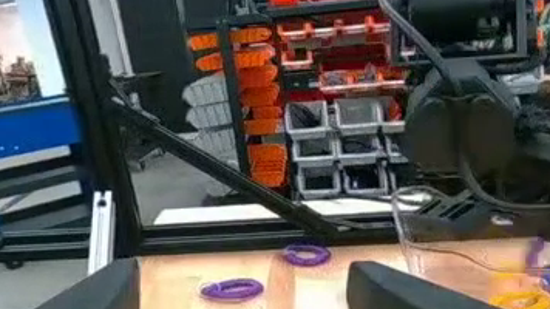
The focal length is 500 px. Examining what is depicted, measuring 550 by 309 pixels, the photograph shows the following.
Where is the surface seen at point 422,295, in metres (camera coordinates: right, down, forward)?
(0.024, 0.023, 0.084)

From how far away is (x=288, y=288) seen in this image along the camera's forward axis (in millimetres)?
577

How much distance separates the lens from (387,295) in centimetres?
9.1

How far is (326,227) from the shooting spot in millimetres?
640

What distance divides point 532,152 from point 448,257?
149mm

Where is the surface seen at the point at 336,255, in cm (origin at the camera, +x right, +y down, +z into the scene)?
(7.3, 12.6, 63.2)

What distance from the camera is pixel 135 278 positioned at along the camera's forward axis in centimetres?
8.9

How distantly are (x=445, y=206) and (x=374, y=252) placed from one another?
221 mm

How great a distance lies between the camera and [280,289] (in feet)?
1.880

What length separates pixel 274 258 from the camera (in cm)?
65.0

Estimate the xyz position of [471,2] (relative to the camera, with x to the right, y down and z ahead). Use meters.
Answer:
(0.129, -0.100, 0.370)

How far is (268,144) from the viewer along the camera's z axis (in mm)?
2308

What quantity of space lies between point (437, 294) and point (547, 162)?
325 millimetres

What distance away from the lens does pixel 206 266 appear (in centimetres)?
64.0

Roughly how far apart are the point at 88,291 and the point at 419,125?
11.91 inches

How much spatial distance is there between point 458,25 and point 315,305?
307mm

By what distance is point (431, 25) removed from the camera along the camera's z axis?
37.9cm

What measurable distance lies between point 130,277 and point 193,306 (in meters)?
0.481
